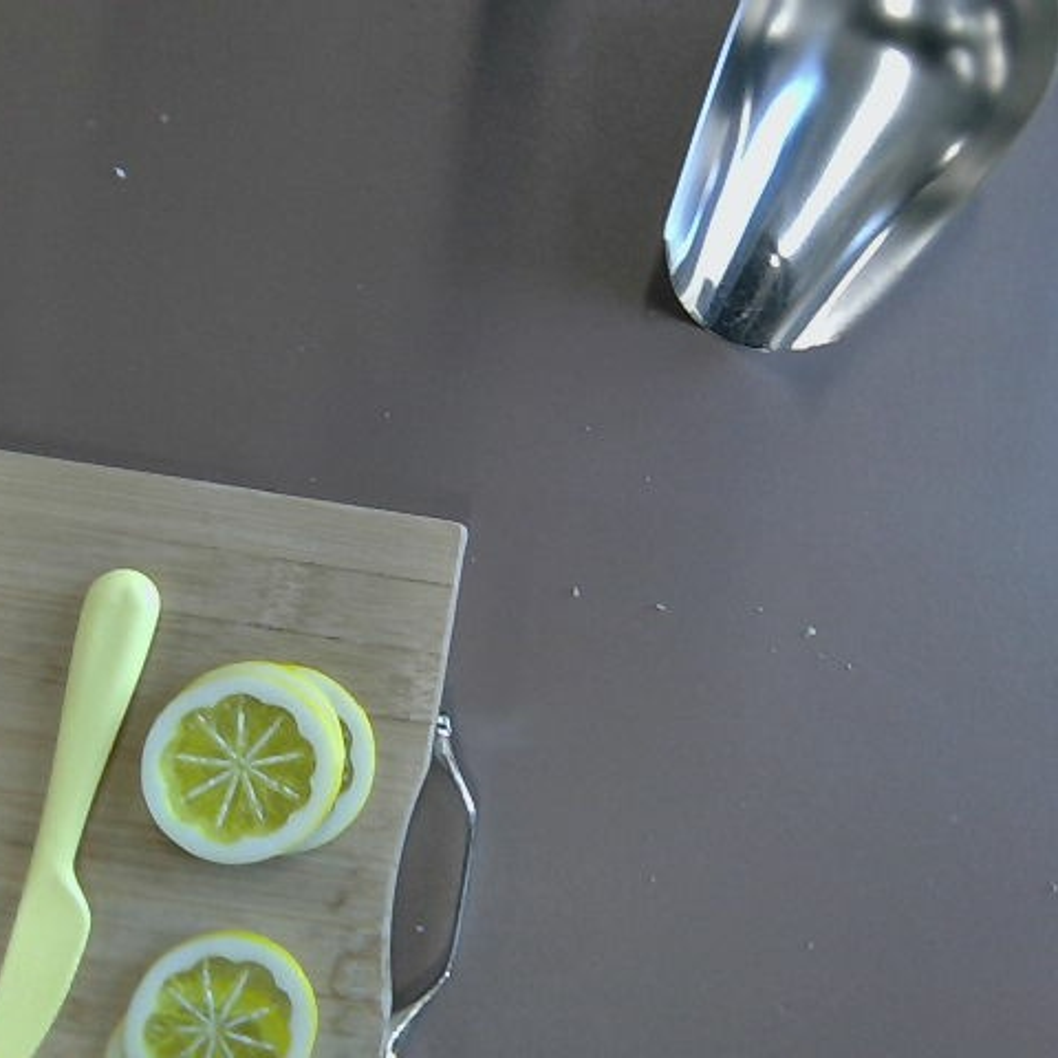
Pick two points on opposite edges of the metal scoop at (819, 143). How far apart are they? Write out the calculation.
Physical span ≈ 8.9 cm
Opposite edges: (703, 103), (968, 194)
Apparent span = √((968 - 703)² + (194 - 103)²) = 280 px
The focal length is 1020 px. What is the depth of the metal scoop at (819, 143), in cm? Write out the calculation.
Depth = focal length · physical span / apparent span = 1020 · 8.9 / 280 = 32.4 cm
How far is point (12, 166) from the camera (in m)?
0.335
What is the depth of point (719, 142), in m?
0.320
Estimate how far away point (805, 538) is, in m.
0.345
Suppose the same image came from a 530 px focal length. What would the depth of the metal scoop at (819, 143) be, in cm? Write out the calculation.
Depth = focal length · physical span / apparent span = 530 · 8.9 / 280 = 16.8 cm
